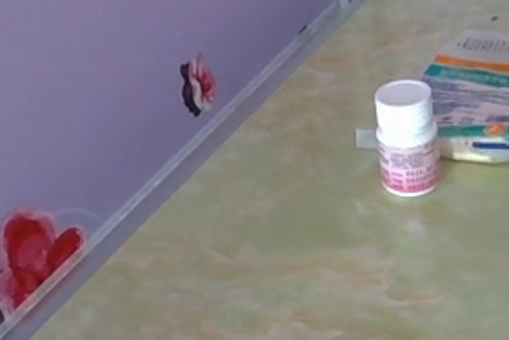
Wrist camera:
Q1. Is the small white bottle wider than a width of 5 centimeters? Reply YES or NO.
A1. NO

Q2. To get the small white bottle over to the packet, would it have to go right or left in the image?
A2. right

